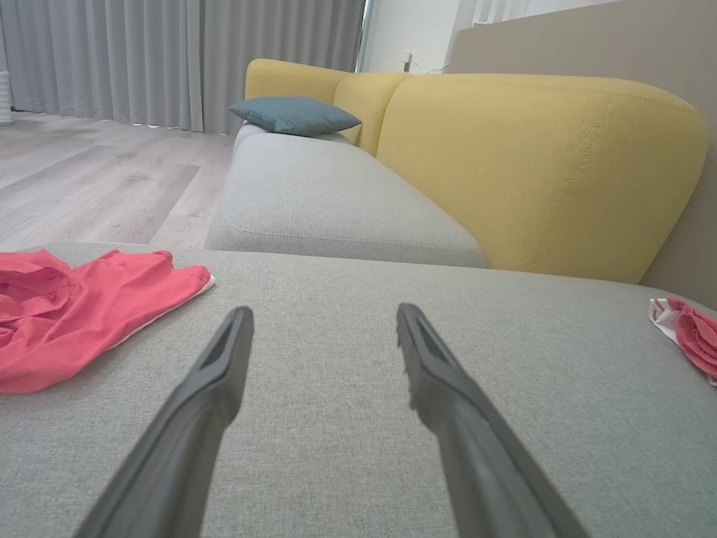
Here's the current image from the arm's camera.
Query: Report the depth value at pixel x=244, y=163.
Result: Estimated at 1010 mm.
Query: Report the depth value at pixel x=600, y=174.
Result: Estimated at 667 mm.
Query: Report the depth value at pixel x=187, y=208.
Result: Estimated at 1573 mm.
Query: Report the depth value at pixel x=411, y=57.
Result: Estimated at 2213 mm.
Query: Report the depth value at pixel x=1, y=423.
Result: Estimated at 191 mm.
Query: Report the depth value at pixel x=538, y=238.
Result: Estimated at 731 mm.
